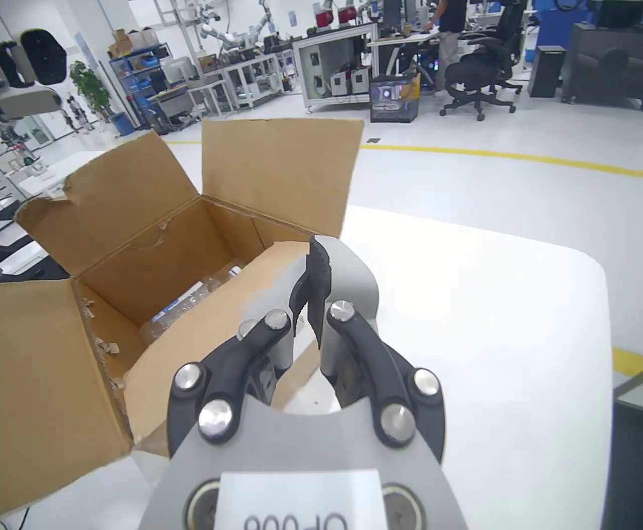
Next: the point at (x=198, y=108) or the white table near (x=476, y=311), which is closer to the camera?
The white table near (x=476, y=311)
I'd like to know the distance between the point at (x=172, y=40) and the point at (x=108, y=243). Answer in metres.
6.543 metres
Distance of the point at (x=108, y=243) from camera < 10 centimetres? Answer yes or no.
No
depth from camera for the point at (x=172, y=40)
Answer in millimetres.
4550 millimetres
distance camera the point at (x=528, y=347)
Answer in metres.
0.277 metres
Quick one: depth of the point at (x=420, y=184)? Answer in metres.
1.625 metres
